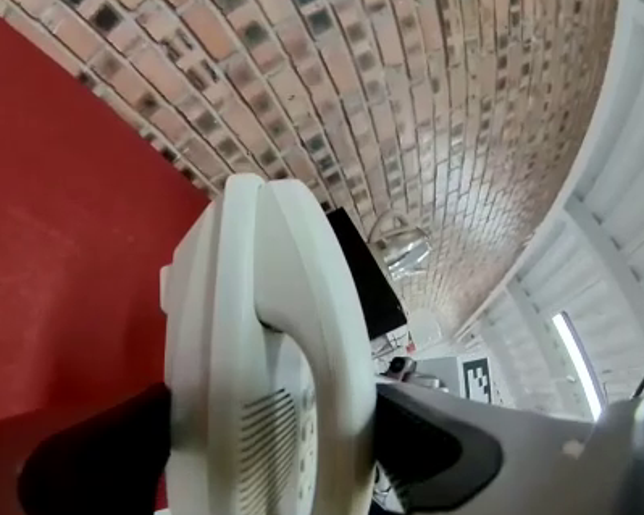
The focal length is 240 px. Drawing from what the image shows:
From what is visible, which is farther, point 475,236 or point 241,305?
point 475,236

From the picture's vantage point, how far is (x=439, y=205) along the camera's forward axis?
1000 millimetres

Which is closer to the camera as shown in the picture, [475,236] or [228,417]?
[228,417]

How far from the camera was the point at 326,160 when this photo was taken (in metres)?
0.635

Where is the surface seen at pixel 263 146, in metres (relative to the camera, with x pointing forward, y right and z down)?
(0.533, -0.127, -0.262)

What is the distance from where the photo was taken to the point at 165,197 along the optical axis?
424 millimetres

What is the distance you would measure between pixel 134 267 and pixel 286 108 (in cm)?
44.0

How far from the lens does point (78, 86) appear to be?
245mm

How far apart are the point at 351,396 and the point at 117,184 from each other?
45.6 cm

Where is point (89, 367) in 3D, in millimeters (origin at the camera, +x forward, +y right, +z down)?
(200, -286, 138)

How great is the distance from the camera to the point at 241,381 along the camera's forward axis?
0.272 ft

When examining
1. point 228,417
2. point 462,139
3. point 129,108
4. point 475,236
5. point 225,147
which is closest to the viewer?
point 228,417

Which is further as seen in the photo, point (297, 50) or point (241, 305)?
point (297, 50)

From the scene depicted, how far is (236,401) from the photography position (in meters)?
0.080

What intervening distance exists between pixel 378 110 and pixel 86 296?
27.64 inches

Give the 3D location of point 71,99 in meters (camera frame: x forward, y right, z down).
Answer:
(0.235, -0.394, -0.282)

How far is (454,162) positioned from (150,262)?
953 millimetres

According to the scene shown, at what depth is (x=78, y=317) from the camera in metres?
0.206

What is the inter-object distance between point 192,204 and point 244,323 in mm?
519

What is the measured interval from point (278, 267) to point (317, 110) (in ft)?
1.755

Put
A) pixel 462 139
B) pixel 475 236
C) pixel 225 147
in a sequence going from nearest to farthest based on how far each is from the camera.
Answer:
pixel 225 147, pixel 462 139, pixel 475 236

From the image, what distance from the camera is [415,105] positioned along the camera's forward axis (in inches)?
23.15

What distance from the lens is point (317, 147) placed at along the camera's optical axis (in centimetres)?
59.1
